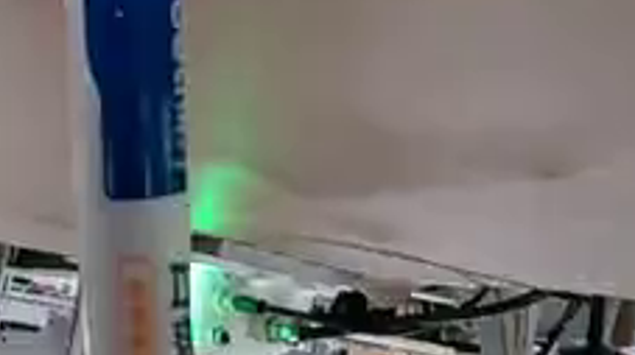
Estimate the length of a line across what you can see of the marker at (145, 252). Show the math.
Physical size ~ 1.3 cm
Edges: (83, 255), (189, 251)
Size in the image = sqrt((189 - 83)**2 + (255 - 251)**2) = 106 px
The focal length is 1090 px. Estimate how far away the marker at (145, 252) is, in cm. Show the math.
Depth = focal length * physical size / size in the image = 1090 * 1.3 / 106 = 13.4 cm
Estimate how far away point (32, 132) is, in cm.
52.2
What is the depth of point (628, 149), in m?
0.342
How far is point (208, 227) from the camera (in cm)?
78.5
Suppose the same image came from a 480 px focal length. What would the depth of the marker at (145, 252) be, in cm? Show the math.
Depth = focal length * physical size / size in the image = 480 * 1.3 / 106 = 5.9 cm
